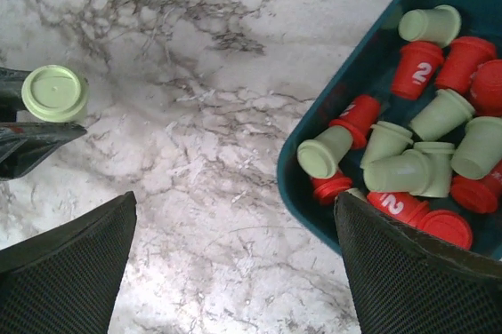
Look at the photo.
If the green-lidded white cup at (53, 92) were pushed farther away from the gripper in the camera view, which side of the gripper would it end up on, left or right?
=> left
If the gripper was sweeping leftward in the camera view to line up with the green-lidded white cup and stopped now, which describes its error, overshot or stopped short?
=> stopped short
